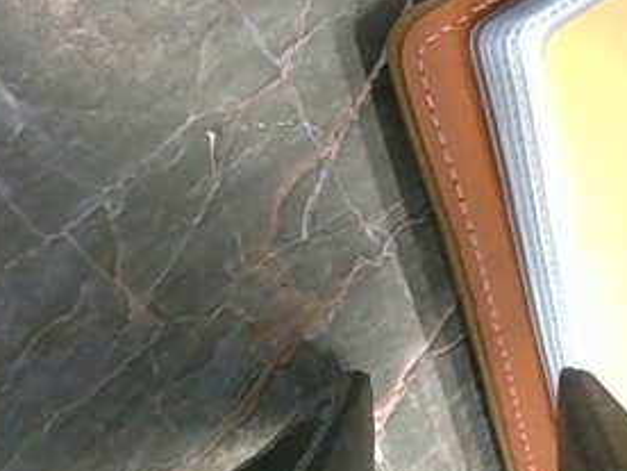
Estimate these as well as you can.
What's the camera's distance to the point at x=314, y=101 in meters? 0.130
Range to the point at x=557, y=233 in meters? 0.146
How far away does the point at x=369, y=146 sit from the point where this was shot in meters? 0.138
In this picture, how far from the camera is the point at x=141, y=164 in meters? 0.121
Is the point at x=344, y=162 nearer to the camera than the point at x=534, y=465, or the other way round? point at x=344, y=162
